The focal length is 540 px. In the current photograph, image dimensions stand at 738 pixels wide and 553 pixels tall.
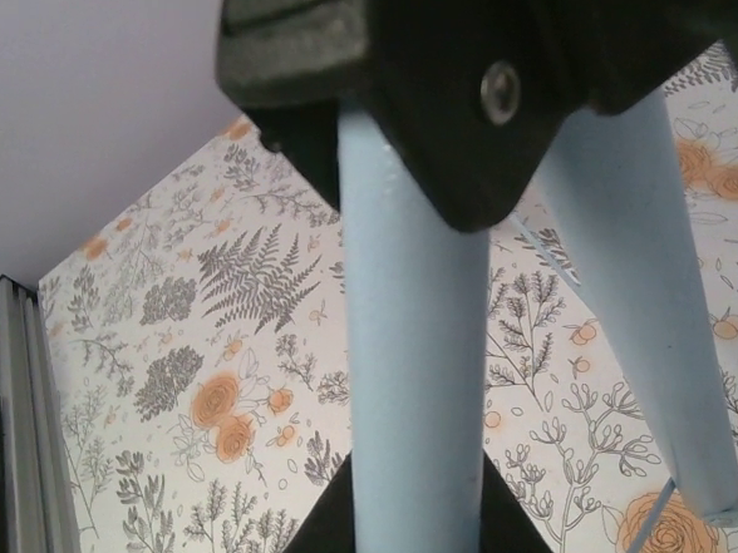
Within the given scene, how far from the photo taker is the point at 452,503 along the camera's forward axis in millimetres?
63

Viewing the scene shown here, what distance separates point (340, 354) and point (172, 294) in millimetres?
208

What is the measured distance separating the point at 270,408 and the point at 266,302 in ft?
0.31

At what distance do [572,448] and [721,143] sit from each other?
213 mm

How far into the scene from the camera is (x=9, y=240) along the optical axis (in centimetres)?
65.3

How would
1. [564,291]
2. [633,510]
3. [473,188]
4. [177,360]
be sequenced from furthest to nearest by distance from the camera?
1. [177,360]
2. [564,291]
3. [633,510]
4. [473,188]

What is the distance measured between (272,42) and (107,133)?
2.232ft

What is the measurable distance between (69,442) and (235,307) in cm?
16.3

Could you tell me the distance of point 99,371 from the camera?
47.1 cm

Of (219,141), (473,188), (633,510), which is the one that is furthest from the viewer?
(219,141)

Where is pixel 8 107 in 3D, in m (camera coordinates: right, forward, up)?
(-0.374, 0.591, 0.176)

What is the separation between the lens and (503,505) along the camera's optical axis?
0.07 meters

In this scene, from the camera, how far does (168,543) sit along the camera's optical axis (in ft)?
1.08

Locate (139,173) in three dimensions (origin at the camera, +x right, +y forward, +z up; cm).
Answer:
(-27.9, 68.5, 12.6)

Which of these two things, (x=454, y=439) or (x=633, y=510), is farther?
(x=633, y=510)

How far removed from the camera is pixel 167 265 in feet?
1.72

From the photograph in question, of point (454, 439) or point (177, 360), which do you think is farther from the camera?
point (177, 360)

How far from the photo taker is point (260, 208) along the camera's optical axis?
0.51 meters

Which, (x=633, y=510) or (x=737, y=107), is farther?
(x=737, y=107)

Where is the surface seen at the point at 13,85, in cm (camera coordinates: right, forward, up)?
(-36.5, 58.5, 19.6)

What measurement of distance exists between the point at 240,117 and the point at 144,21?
13.7cm

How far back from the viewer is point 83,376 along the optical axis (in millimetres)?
478

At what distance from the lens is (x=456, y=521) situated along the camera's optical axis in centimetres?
6.4
